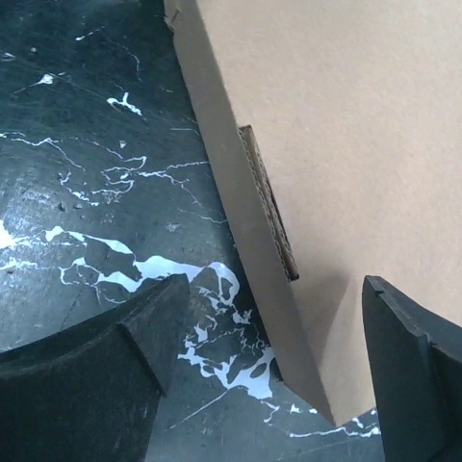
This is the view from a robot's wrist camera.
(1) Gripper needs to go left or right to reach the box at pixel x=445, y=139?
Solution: Pretty sure it's right.
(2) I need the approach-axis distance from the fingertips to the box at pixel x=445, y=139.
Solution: Still 6.4 cm.
